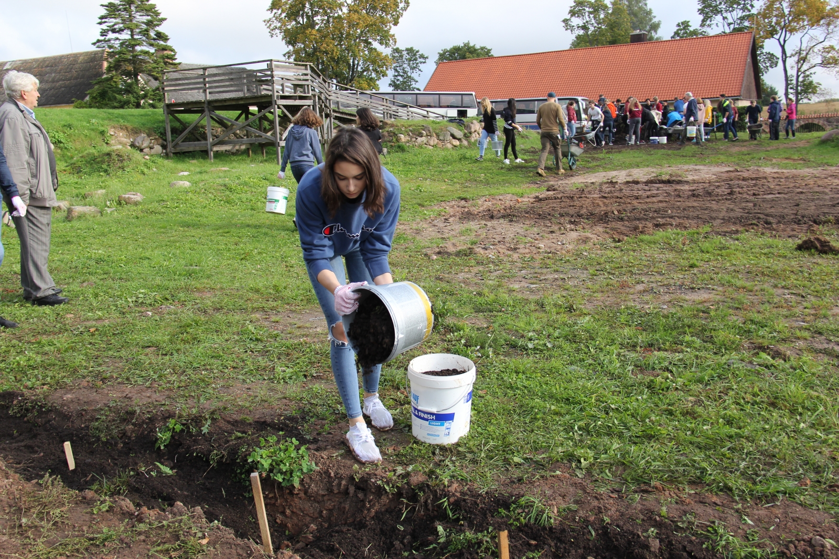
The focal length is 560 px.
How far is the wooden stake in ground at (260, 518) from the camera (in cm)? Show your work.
Edge pixels: (253, 471), (268, 554)
True size ~ 38.2 cm
Size in pixels = sqrt((268 - 253)**2 + (554 - 471)**2) = 84 px
Distance = focal length * true size / size in pixels = 560 * 38.2 / 84 = 254.7 cm
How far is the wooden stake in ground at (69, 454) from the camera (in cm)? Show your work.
Edge pixels: (66, 441), (72, 469)
True size ~ 16.5 cm
Size in pixels = sqrt((72 - 66)**2 + (469 - 441)**2) = 29 px
Distance = focal length * true size / size in pixels = 560 * 16.5 / 29 = 318.6 cm
